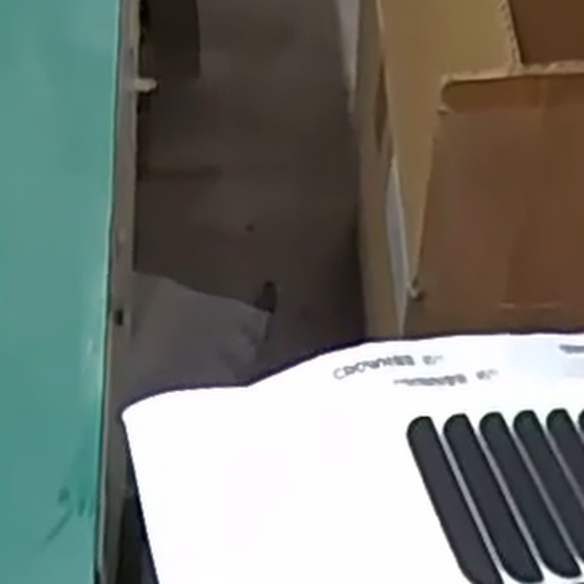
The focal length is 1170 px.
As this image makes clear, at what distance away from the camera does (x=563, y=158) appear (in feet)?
2.014

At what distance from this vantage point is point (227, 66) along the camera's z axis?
1.251 metres

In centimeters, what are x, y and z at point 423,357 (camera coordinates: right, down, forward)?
(3.0, 1.5, 27.2)

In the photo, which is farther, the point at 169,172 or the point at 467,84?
the point at 169,172

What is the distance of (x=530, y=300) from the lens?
2.200 feet

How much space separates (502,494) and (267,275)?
90.0 centimetres

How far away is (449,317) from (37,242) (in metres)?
0.426

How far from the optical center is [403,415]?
0.256 metres

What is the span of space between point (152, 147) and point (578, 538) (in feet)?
3.128

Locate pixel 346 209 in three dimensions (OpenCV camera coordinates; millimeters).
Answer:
(53, -80, 1136)

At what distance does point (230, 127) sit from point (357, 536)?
99.1 centimetres

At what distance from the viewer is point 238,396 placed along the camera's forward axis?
0.248 m

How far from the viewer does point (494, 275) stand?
2.155 feet

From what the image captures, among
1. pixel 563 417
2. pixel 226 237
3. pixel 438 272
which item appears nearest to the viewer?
pixel 563 417

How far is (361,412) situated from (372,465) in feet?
0.041

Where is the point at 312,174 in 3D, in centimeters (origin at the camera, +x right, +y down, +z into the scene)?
(2.1, -11.9, 117.3)

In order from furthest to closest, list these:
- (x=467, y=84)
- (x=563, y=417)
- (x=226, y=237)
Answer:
(x=226, y=237), (x=467, y=84), (x=563, y=417)

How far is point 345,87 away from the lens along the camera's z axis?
50.90 inches

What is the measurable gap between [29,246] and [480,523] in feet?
0.386

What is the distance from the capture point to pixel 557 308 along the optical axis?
26.72 inches

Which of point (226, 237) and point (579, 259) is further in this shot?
point (226, 237)

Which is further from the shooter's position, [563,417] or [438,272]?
[438,272]

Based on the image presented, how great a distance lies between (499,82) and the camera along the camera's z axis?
20.31 inches
